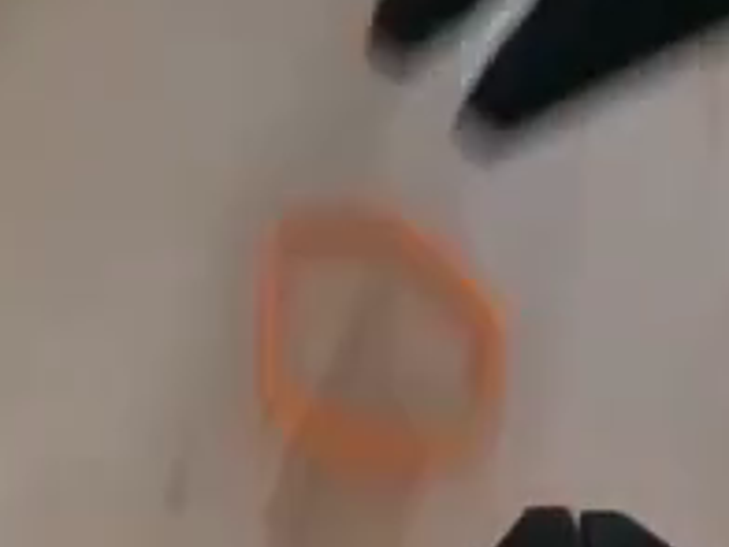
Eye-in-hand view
**Question:** Using depth, how far is the spot at pixel (373, 109) from the spot at pixel (269, 143) (millimeters)? Return JSON.
**Answer:** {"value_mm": 31}

**Question:** Tell me the distance from the viewpoint to the spot at pixel (373, 109). [millimeters] Return JSON.
**Answer:** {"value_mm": 286}

**Question:** is the spot at pixel (500, 258) nearer to camera compared to the spot at pixel (68, 545)
Return JSON.
**Answer:** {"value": false}

**Question:** Estimate how far from the lens the spot at pixel (269, 143) is. [millimeters] Return JSON.
**Answer:** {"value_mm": 268}

**Question:** Give me the depth of the spot at pixel (87, 463). [millimeters] Return JSON.
**Answer:** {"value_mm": 204}

**Question:** Judging from the image, how far is the spot at pixel (87, 463) from the spot at pixel (68, 545) (millimeters)? Return JSON.
**Answer:** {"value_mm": 16}

